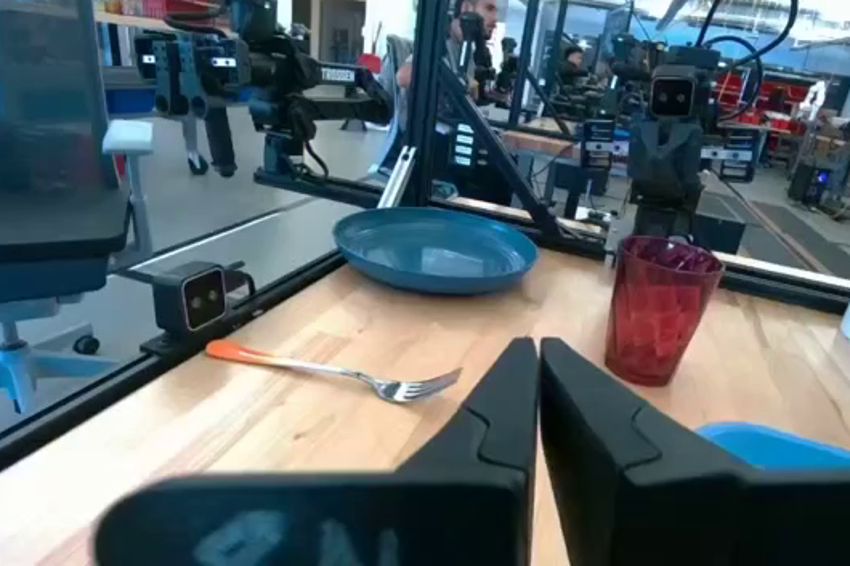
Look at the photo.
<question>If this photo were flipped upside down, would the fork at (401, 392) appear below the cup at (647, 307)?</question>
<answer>No</answer>
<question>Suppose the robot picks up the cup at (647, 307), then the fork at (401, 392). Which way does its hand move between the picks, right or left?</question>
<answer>Left</answer>
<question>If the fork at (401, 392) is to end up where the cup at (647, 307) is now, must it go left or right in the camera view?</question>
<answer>Right</answer>
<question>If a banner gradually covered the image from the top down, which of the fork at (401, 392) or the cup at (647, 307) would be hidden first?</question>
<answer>The cup</answer>
